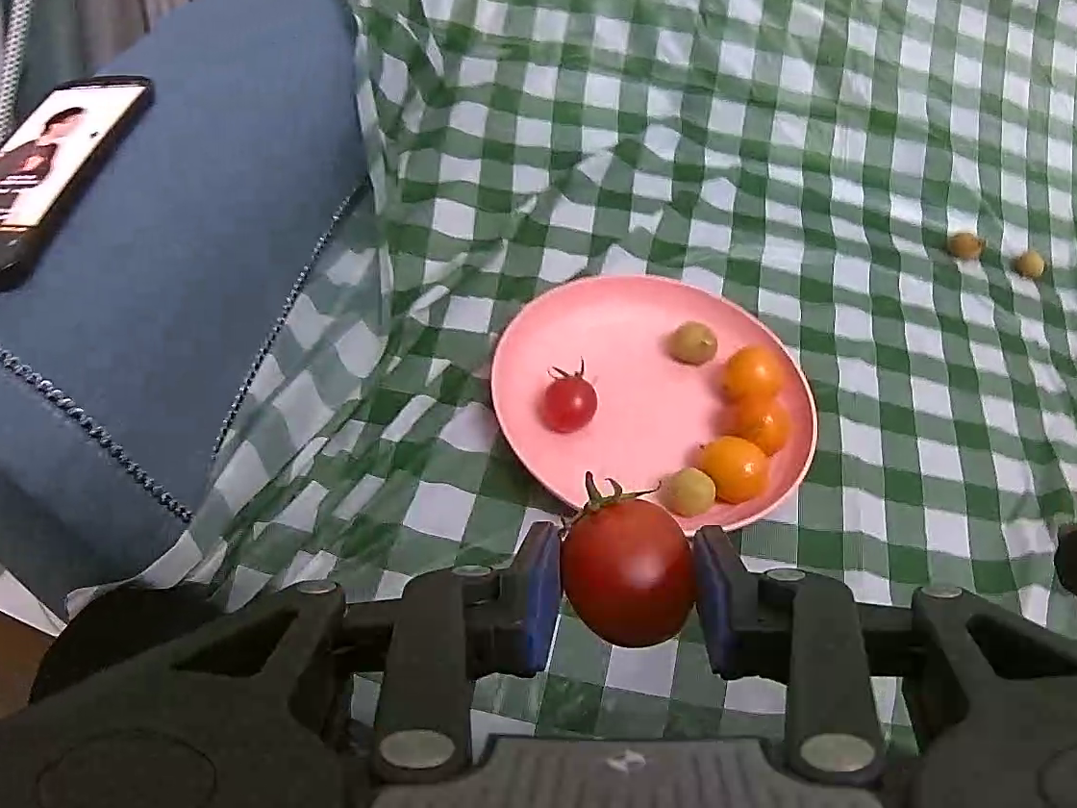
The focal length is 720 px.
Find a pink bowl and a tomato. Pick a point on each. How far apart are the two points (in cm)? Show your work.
Pink bowl: at (658, 408), depth ≈ 44.0 cm
Tomato: at (566, 404), depth ≈ 40.5 cm
Offset in the image plane ≈ 5.3 cm
Depth offset = 44.0 - 40.5 = 3.5 cm
Straight-line distance = √(offset in the image plane² + depth offset²) = √(5.3² + 3.5²) = 6.4 cm
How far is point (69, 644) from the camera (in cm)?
22.2
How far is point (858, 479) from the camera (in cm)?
43.3
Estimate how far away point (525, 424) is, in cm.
40.5
